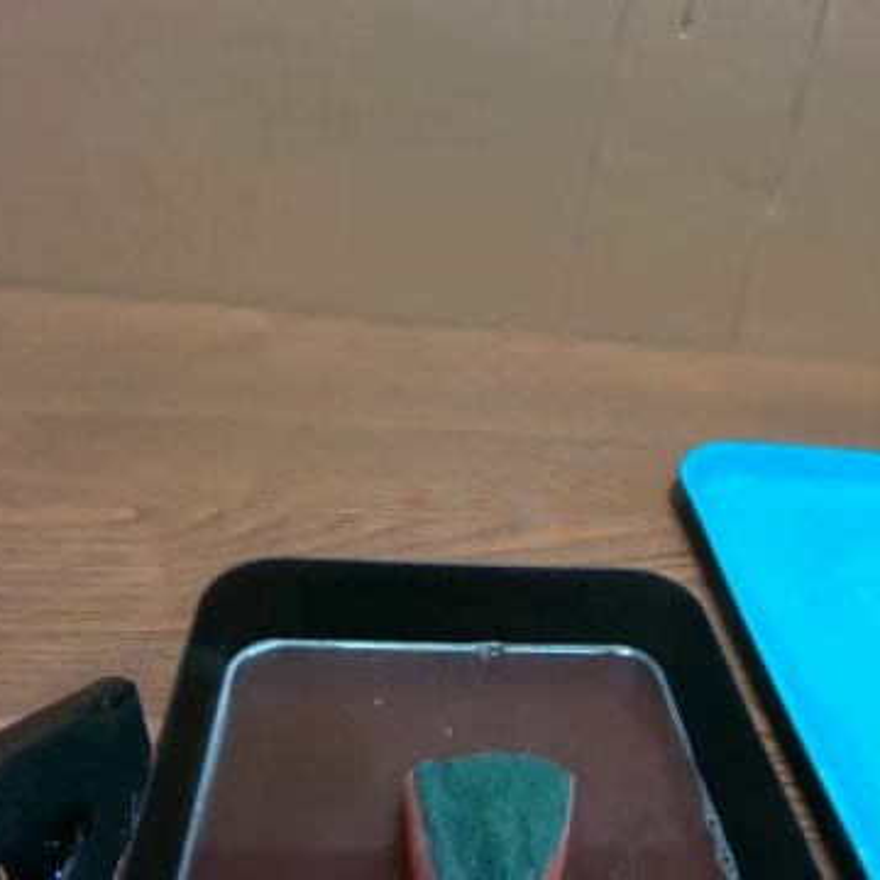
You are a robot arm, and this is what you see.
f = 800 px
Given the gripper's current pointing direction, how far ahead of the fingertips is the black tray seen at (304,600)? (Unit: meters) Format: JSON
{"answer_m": 0.176}
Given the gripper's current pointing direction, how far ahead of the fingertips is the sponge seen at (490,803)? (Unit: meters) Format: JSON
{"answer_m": 0.096}
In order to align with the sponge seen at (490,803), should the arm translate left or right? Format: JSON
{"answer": "left"}
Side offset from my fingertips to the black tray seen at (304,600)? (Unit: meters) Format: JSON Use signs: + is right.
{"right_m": -0.088}
